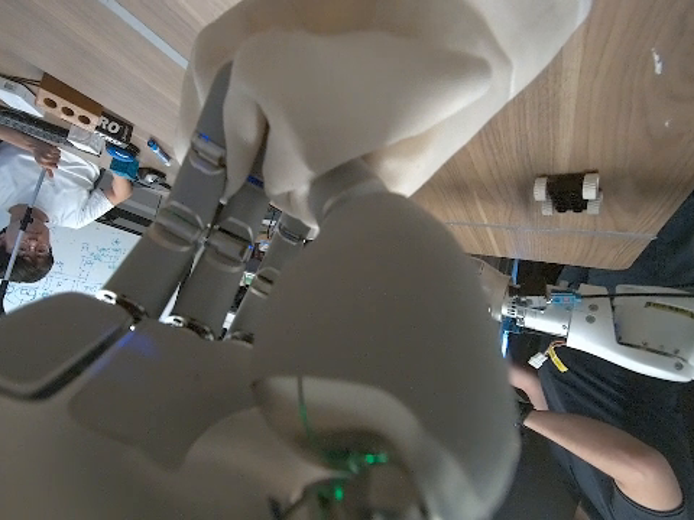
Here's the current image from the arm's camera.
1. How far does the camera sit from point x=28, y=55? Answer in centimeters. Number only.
38.6
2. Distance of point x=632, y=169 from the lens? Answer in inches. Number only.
15.8
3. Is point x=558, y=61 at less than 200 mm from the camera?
no
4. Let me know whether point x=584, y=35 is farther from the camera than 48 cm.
no
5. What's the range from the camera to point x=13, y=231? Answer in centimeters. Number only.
112.8
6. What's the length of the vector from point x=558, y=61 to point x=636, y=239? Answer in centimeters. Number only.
43.0
